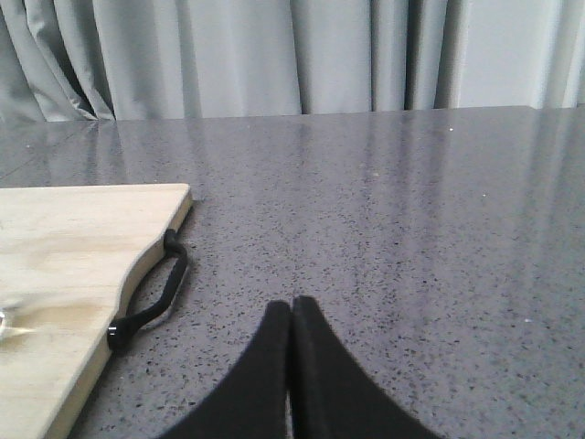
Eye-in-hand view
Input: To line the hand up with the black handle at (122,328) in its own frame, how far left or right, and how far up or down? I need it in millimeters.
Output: 87 millimeters to the left, then 66 millimeters down
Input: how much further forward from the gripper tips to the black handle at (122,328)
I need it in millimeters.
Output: 96 millimeters
